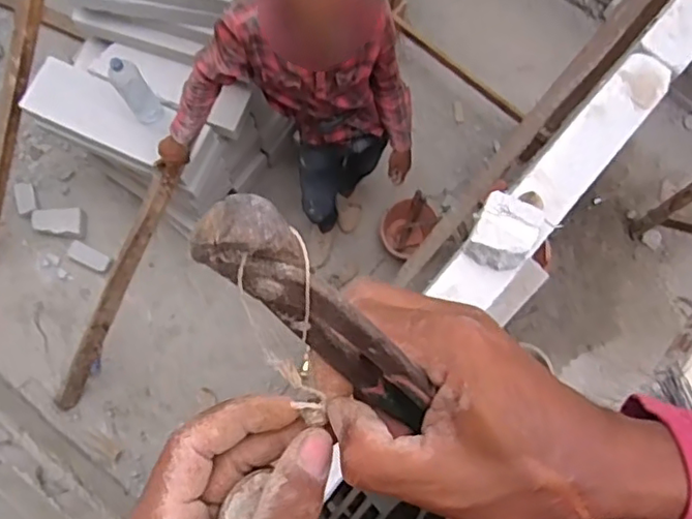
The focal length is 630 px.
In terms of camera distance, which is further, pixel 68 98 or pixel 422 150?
pixel 422 150

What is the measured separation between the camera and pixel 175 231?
99.79 inches

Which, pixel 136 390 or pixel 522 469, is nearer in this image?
pixel 522 469

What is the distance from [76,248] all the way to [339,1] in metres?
1.706

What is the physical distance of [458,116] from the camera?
2800mm

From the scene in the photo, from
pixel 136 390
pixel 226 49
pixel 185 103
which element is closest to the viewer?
pixel 226 49

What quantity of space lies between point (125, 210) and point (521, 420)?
2660 mm

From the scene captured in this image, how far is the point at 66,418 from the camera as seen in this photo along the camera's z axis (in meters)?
2.533

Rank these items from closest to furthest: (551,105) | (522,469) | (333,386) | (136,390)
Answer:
(522,469), (333,386), (551,105), (136,390)

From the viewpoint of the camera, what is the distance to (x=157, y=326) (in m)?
2.576

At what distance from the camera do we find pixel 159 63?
2.053 meters

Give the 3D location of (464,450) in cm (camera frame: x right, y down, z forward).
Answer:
(4.5, 7.2, 23.8)

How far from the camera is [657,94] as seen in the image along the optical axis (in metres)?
0.894

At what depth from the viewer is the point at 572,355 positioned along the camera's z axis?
8.801 feet

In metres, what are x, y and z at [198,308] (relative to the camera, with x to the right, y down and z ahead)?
(-0.625, 0.208, 2.678)

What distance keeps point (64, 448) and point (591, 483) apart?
104.90 inches

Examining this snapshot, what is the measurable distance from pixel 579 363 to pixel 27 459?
2.166m

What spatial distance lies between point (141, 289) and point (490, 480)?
2.452 meters

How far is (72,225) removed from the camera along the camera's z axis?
2637 mm

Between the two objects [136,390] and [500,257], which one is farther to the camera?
[136,390]

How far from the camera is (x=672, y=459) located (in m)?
0.245

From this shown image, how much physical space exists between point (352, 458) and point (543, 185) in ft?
2.275

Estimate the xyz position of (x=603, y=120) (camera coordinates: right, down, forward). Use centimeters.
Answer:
(36.2, -19.6, 89.0)
